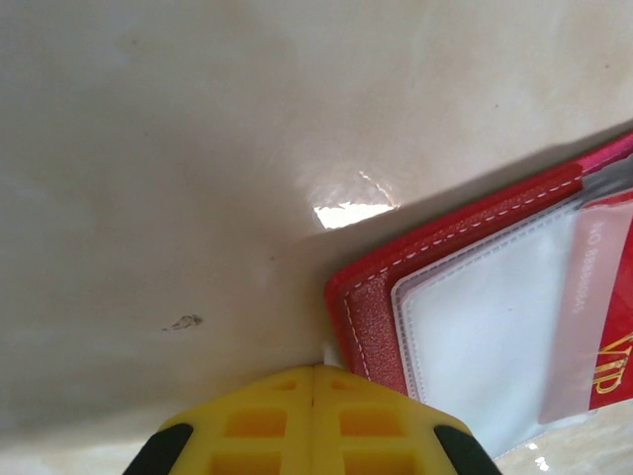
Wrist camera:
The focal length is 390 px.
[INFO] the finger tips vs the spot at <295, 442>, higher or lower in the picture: Higher.
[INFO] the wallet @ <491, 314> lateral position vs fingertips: 0.039 m to the right.
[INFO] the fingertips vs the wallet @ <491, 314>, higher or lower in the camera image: Lower.
